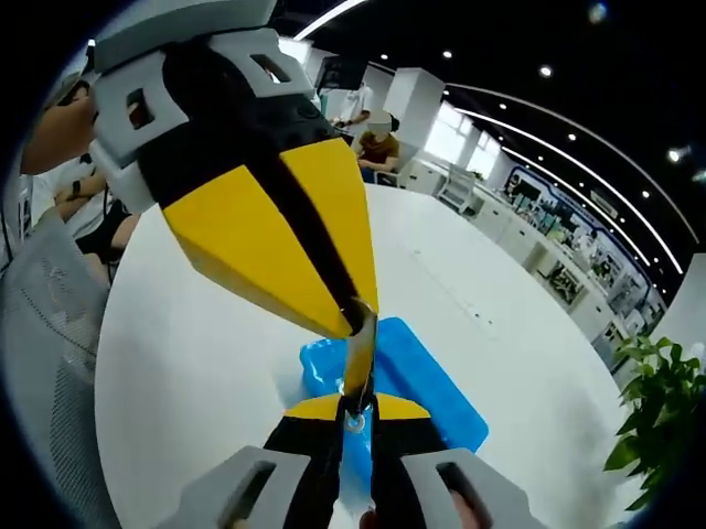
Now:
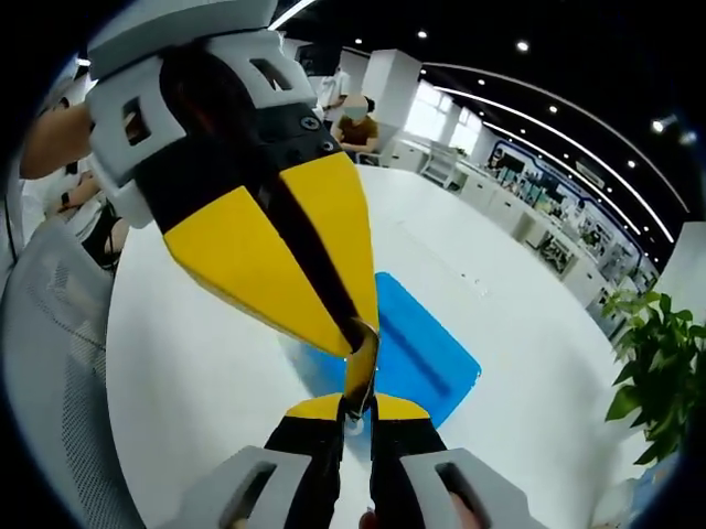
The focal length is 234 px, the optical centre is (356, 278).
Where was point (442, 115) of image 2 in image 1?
[462, 137]
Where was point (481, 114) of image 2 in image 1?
[500, 138]
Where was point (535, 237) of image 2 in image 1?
[546, 266]
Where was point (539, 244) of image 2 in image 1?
[550, 273]
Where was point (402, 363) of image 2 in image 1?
hidden
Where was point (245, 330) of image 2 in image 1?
[239, 367]
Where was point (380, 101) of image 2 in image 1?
[403, 120]
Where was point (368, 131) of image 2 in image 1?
[389, 150]
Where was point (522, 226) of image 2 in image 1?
[534, 256]
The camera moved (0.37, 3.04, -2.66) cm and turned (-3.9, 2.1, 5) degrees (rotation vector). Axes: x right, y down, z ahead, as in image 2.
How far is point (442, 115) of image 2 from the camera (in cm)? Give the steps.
Match in image 1: (462, 137)
Lens distortion: too large to triangulate
Depth by eye ≈ 404.9 cm
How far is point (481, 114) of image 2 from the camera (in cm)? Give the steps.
Match in image 1: (500, 138)
Lens distortion: too large to triangulate
Depth by eye ≈ 413.2 cm
